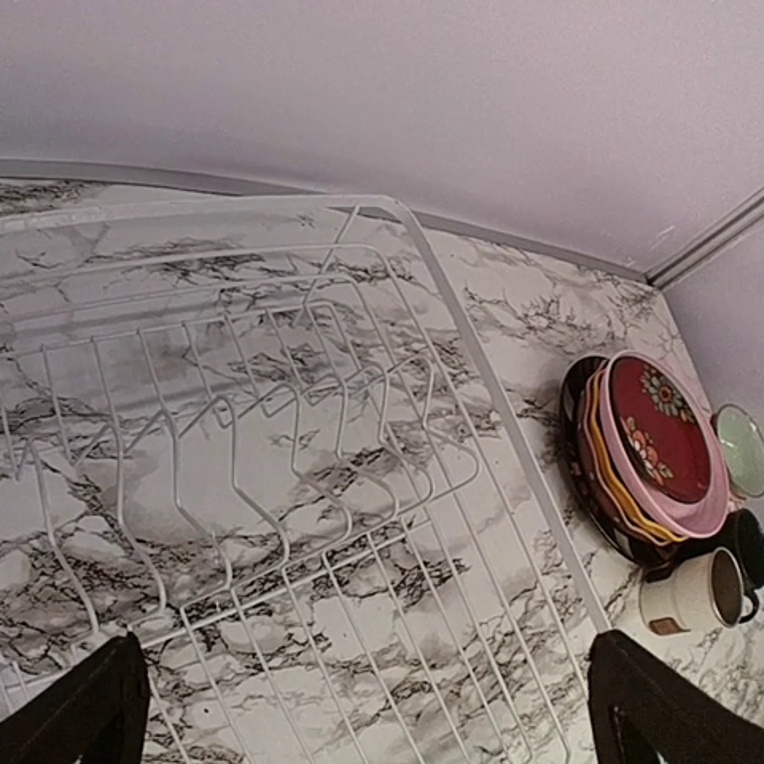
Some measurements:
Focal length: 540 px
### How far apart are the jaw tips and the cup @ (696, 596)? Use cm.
43.7

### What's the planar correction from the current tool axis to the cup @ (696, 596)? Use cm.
29.4 right; 23.5 down

